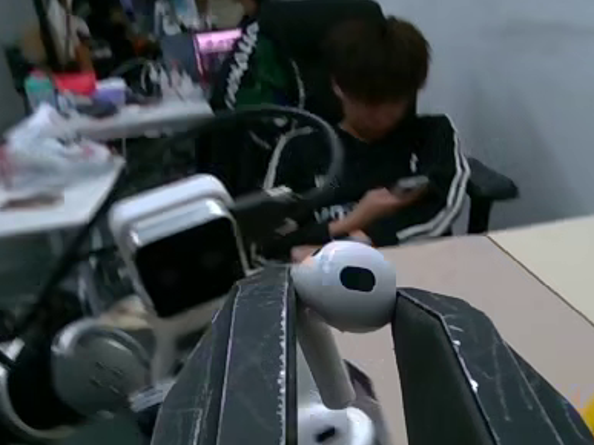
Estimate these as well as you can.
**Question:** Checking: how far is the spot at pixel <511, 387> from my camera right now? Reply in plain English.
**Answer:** Around 2.6 inches.

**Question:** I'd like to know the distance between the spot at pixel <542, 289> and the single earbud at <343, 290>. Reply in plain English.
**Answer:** The distance is about 22.6 inches.

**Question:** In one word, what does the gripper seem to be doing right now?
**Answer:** Grasping

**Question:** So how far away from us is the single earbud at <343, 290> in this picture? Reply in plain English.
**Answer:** About 3.9 inches.

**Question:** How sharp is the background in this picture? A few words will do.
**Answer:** Blurry and out of focus

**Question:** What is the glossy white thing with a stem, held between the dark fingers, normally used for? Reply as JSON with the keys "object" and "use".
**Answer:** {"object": "wireless earbud", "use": "listening to audio"}

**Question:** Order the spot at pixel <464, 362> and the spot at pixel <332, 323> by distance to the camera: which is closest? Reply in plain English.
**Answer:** Going with the spot at pixel <464, 362>.

